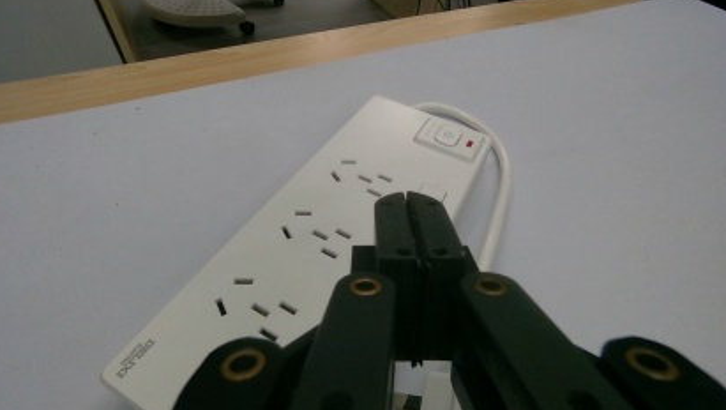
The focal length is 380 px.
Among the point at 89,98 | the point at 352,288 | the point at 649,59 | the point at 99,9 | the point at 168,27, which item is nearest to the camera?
the point at 352,288

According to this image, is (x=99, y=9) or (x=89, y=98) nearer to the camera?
(x=89, y=98)

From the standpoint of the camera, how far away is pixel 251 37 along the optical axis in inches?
63.15

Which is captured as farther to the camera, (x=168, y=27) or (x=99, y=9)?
(x=168, y=27)

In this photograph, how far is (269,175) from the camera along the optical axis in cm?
24.0

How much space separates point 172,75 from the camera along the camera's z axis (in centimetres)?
34.2

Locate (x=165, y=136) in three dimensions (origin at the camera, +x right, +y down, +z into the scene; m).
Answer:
(-0.133, -0.046, 0.257)

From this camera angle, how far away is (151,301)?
7.13 inches

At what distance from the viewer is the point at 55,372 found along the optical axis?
0.159 metres

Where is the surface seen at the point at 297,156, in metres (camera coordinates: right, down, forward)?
(-0.043, -0.032, 0.254)

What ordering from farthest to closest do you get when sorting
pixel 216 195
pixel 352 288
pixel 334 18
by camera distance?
pixel 334 18
pixel 216 195
pixel 352 288

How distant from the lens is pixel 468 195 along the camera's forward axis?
0.709 feet

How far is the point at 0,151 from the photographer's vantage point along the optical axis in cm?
23.9

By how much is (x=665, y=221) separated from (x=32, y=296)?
348mm

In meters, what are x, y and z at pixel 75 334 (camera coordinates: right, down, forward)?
(-0.127, 0.057, 0.169)

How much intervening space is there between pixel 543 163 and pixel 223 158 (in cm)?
21.5

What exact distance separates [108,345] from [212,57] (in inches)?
11.25

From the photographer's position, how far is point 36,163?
23.5cm

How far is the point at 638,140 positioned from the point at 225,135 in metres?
0.305

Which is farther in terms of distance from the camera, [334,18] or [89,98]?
[334,18]

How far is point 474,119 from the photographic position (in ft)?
0.920

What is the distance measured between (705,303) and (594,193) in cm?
8.2

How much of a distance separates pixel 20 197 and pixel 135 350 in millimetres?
145
